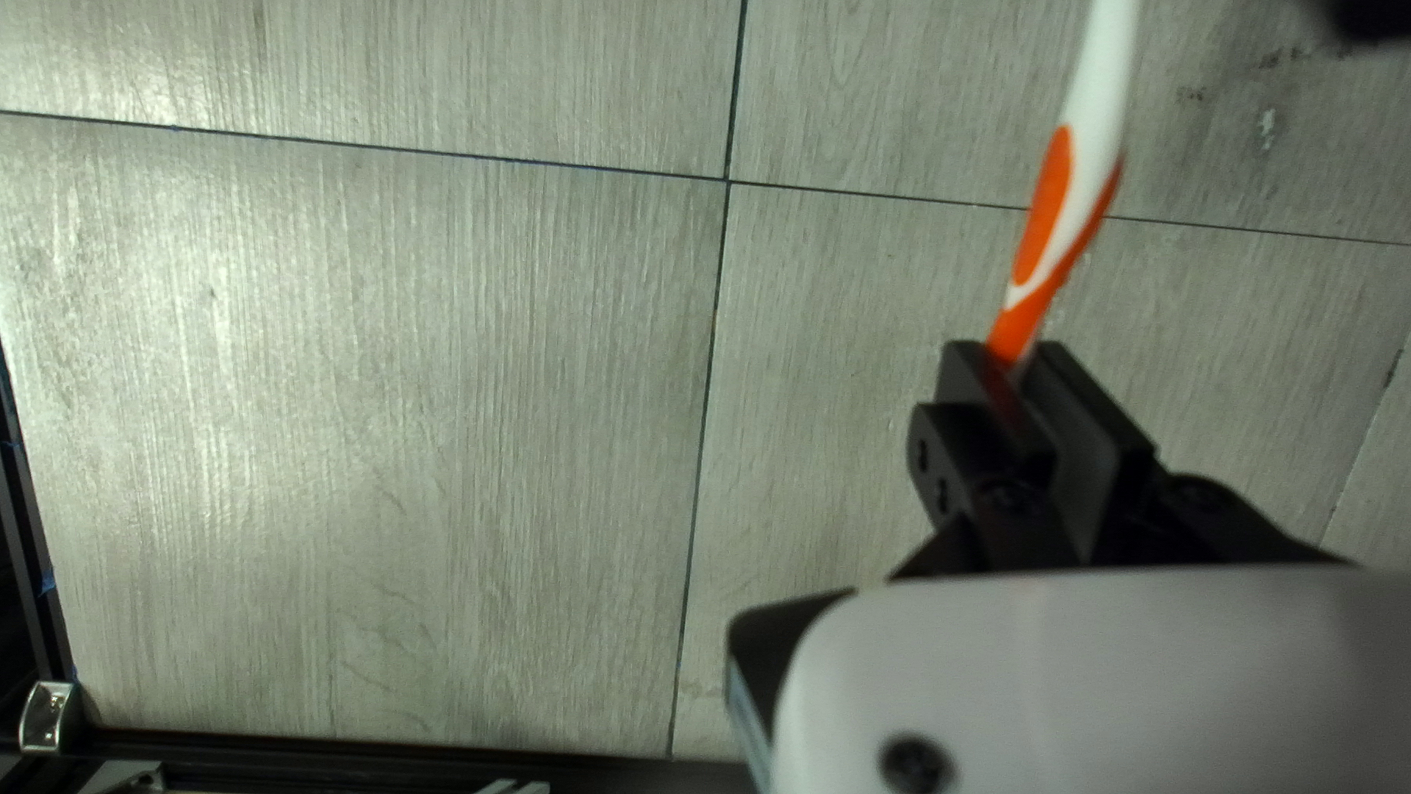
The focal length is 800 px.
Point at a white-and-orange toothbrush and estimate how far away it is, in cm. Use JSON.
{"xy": [1080, 172], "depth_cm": 11.6}
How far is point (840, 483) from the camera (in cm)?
37.3
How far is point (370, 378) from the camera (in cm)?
35.0
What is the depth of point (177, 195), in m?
0.321
